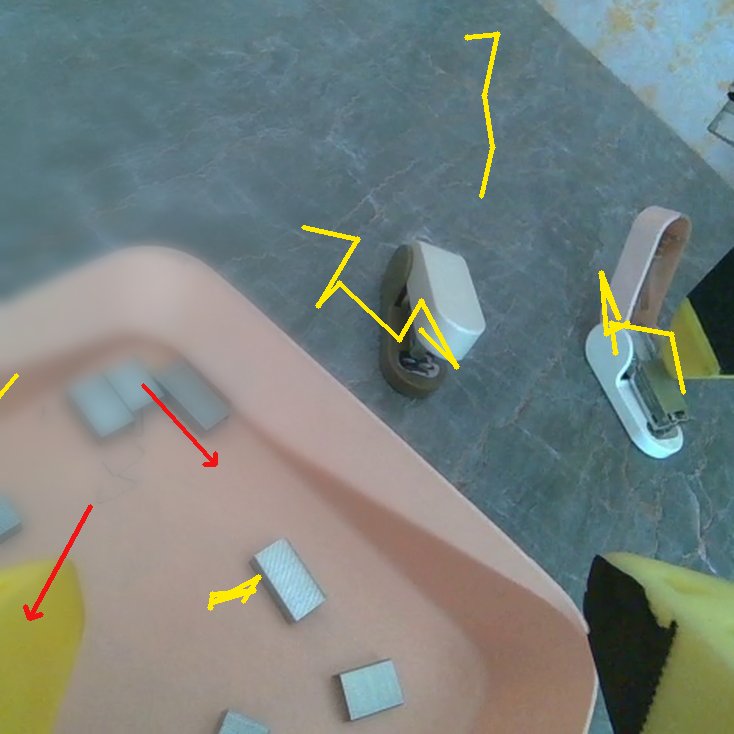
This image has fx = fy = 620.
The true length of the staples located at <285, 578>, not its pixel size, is 0.023 m.
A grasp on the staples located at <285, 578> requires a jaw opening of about 0.013 m.
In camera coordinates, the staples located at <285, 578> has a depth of 0.183 m.
